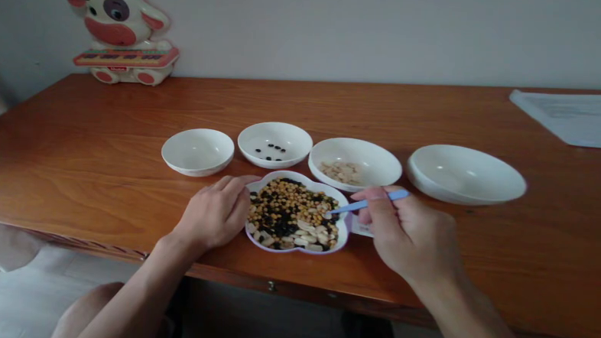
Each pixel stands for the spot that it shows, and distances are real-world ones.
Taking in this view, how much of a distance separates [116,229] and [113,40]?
609 millimetres

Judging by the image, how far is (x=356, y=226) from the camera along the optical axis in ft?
1.083

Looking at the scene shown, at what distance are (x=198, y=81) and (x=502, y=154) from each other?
0.662 m

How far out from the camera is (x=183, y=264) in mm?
257

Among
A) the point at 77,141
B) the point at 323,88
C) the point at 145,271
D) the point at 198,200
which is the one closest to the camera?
the point at 145,271

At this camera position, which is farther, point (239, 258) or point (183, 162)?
point (183, 162)

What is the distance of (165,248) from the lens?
0.828ft

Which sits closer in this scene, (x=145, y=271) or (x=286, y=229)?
(x=145, y=271)

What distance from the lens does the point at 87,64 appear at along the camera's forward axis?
0.452m

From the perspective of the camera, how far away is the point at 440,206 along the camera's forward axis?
0.431 m

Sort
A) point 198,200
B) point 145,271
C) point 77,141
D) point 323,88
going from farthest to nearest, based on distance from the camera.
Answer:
point 323,88, point 77,141, point 198,200, point 145,271

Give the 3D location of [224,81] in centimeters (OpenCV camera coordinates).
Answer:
(-20.7, -32.8, 61.8)

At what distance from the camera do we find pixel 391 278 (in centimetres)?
33.7

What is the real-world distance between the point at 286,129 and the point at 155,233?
29.9 centimetres

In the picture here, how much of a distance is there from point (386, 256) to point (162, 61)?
638 millimetres

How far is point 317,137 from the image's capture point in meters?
0.491

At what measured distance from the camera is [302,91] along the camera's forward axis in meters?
0.618

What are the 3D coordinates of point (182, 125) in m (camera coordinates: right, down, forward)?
(-0.249, -0.125, 0.461)

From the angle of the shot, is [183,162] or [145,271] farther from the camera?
[183,162]

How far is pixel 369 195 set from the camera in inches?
11.88

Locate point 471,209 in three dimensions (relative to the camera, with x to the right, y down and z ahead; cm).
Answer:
(21.7, 6.8, 43.7)

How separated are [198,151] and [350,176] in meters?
0.249

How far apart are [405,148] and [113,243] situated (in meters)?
0.511
